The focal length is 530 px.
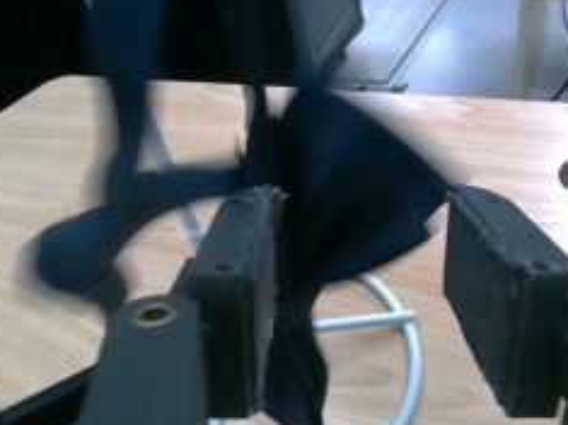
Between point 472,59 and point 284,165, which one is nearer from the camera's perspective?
point 284,165

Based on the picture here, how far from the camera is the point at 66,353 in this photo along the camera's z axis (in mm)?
284

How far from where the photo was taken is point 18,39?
121.0cm

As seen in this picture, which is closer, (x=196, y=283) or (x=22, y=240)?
(x=196, y=283)

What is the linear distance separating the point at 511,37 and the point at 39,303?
1936 mm

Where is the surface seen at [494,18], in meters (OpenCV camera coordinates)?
(0.827, -0.765, 1.990)

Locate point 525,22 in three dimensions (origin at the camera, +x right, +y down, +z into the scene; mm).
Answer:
(631, -495, 1316)

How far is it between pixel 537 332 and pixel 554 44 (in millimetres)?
1685

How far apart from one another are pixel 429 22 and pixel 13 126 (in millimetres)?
1907

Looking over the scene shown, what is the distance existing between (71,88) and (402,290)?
0.445 meters

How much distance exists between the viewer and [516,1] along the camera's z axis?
2061 millimetres

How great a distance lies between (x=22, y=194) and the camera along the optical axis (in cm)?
41.8

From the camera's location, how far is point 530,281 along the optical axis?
2.71 inches

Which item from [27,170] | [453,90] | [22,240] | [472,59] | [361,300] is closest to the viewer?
[361,300]

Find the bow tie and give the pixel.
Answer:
[342,204]

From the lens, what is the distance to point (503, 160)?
0.325 meters

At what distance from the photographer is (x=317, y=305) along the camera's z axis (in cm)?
26.9

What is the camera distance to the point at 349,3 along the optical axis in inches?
77.84
